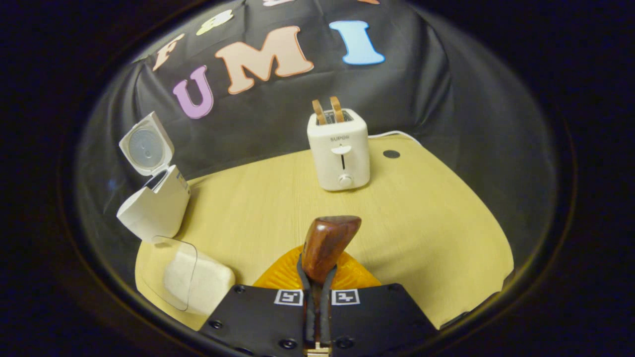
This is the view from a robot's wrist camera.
Estimate the camera's range to the wooden spoon at (326, 243). Answer in cm. around 8 centimetres
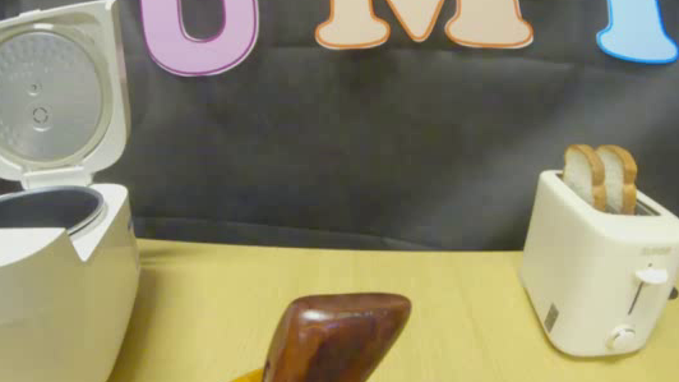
Estimate the camera's range to the rice cooker at (7, 298). Answer in cm. around 19 centimetres
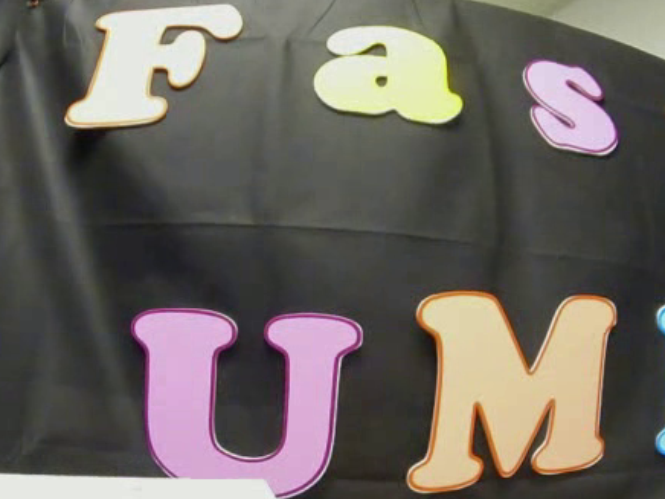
Estimate the camera's range to the point at (629, 276). Answer in cm. around 67 centimetres
